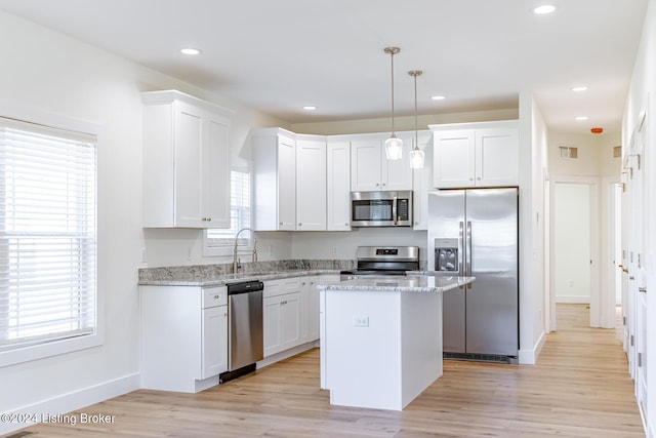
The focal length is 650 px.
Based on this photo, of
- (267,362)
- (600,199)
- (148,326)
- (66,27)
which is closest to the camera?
(66,27)

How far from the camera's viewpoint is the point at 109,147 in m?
5.09

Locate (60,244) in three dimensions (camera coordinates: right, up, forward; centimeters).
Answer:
(-190, -18, 462)

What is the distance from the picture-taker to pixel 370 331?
188 inches

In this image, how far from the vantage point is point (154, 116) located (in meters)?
5.45

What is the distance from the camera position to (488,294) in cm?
665

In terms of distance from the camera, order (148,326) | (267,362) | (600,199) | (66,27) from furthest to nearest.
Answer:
1. (600,199)
2. (267,362)
3. (148,326)
4. (66,27)

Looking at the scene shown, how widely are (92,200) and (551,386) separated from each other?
160 inches

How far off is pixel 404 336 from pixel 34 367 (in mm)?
2561

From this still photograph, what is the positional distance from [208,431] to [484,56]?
3551 millimetres

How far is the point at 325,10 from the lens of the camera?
422 cm

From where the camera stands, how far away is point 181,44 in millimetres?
4926

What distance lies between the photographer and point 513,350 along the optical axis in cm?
655

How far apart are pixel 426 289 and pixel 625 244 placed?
341 centimetres

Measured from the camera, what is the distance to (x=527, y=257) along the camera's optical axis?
6582 mm

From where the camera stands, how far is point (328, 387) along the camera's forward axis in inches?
193

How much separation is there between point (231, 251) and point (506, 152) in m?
3.05

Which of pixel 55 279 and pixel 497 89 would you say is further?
pixel 497 89

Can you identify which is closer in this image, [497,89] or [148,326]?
[148,326]

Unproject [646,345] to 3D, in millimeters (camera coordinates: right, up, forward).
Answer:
(2125, -842, 4344)

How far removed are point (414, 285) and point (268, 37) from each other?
2.10m

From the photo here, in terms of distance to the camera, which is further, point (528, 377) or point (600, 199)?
point (600, 199)

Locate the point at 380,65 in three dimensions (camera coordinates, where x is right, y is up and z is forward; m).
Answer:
(0.45, 1.31, 5.54)
